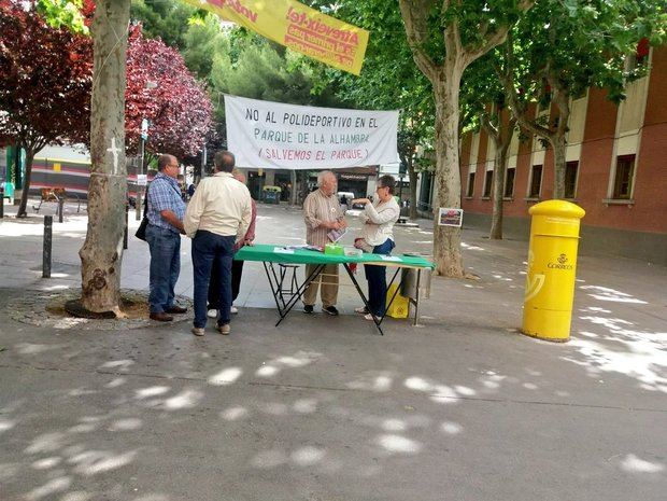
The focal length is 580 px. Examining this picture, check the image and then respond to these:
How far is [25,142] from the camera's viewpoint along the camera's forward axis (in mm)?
16688

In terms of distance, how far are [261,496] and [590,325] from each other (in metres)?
5.97

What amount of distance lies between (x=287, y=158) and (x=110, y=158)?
2052mm

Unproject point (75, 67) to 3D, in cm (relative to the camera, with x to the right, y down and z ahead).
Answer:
(-649, -460, 1466)

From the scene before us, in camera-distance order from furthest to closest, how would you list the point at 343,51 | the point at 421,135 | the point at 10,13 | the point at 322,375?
1. the point at 421,135
2. the point at 10,13
3. the point at 343,51
4. the point at 322,375

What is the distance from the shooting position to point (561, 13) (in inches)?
416

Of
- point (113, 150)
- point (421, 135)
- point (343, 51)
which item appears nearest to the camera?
point (113, 150)

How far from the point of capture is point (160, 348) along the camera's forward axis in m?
5.29

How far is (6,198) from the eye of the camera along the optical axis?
24.1 m

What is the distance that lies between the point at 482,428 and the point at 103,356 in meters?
3.15

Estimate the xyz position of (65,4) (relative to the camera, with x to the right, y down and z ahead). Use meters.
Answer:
(-5.62, -5.14, 12.20)

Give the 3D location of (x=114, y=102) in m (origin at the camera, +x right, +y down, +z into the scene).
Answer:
(-2.31, -1.56, 6.15)

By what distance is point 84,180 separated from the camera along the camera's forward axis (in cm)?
3145

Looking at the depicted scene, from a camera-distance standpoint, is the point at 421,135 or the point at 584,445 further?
the point at 421,135

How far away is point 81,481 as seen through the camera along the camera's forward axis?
2.97 m

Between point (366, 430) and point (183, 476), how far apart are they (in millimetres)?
1252

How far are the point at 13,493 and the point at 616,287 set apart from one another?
11194mm

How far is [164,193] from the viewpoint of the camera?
20.0 feet

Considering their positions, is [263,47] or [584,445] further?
[263,47]

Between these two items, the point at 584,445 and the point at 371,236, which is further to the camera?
the point at 371,236

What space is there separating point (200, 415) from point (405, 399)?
153 centimetres

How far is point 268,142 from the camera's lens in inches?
277

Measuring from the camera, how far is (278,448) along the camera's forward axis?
3.46m
